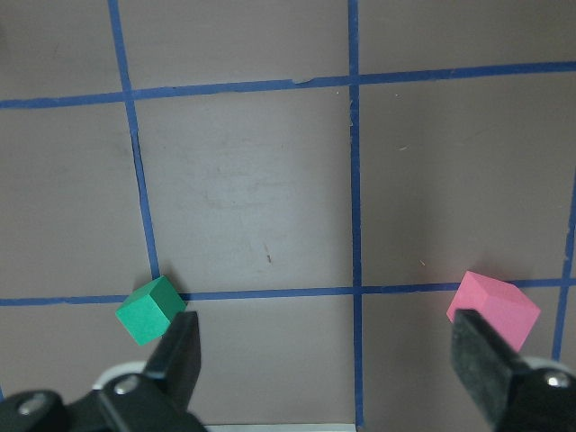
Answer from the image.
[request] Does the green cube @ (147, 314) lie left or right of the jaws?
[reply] left
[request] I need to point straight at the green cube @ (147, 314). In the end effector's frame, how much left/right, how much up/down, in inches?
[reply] left: 7.0 inches and down: 5.1 inches
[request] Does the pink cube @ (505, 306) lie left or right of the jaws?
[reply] right
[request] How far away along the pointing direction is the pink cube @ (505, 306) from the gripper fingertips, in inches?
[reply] approx. 10.1 inches
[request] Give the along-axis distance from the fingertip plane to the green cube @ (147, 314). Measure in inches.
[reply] approx. 10.7 inches
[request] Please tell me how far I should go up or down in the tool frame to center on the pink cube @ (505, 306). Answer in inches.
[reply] down: 4.3 inches
